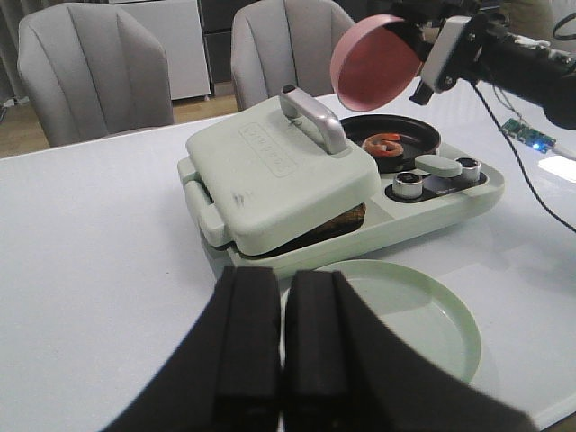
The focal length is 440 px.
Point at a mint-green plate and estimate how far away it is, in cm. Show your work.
Location: (412, 303)
Edge pixels: (360, 260), (479, 358)
Apparent size = sqrt((479 - 360)^2 + (358 - 260)^2) = 154 px
Physical size ≈ 14.8 cm
Distance = focal length * physical size / apparent size = 440 * 14.8 / 154 = 42.3 cm
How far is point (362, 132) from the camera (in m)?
0.693
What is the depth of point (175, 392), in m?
0.067
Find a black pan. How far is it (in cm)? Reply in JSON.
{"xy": [418, 137], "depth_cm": 65.1}
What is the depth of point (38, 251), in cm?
57.2
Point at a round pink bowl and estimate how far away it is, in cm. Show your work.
Location: (374, 65)
Edge pixels: (331, 79), (410, 47)
Apparent size = sqrt((410 - 331)^2 + (79 - 47)^2) = 85 px
Physical size ≈ 10.3 cm
Distance = focal length * physical size / apparent size = 440 * 10.3 / 85 = 53.3 cm
